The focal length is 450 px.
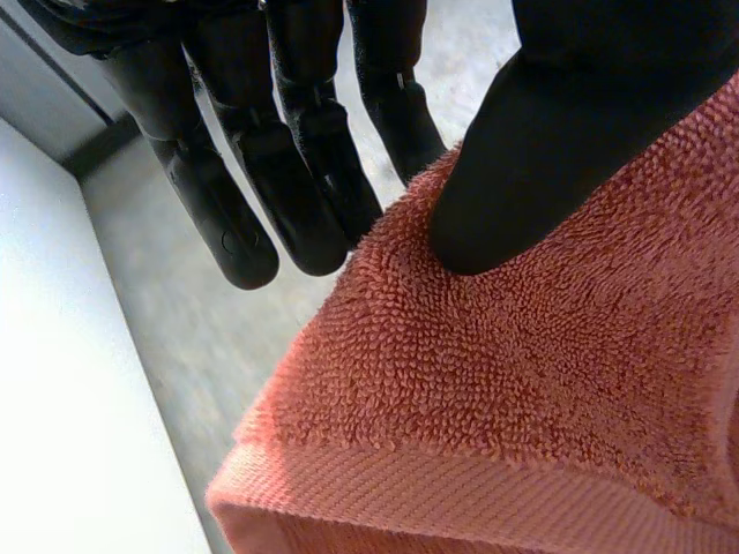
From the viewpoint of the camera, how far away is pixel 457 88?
1.597 meters

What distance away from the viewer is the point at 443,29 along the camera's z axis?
1.702 metres

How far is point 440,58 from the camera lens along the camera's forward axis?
5.455ft

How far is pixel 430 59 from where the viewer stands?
5.503 ft

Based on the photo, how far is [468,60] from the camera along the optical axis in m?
1.623

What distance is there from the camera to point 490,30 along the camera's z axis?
1639mm
